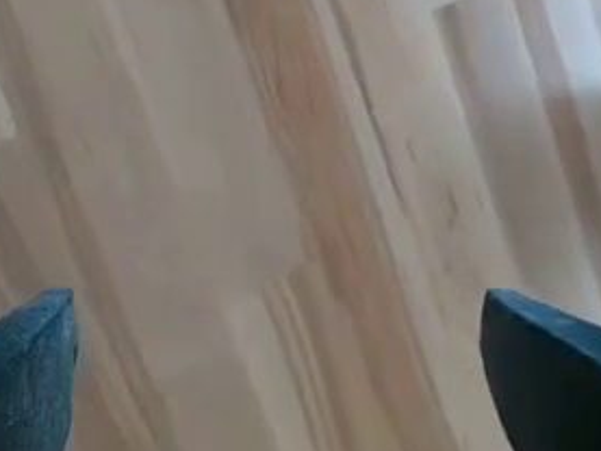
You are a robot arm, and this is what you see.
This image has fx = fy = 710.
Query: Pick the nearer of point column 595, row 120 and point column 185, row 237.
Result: Point column 185, row 237.
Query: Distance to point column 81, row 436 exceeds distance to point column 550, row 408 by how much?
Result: Just about 15.7 centimeters.
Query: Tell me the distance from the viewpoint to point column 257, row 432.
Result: 28.3 centimeters from the camera.
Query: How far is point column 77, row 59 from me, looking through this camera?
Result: 24.0 centimeters or so.
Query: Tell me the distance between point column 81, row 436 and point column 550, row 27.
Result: Around 27.1 centimeters.
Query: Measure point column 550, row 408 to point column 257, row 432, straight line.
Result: It comes to 20.4 centimeters.
